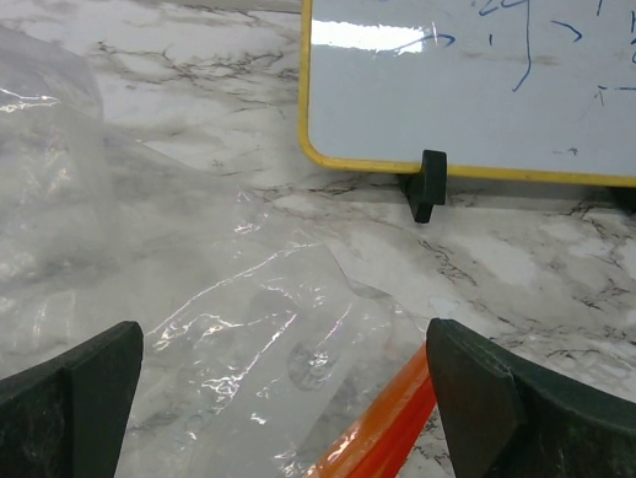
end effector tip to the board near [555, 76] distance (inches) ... 10
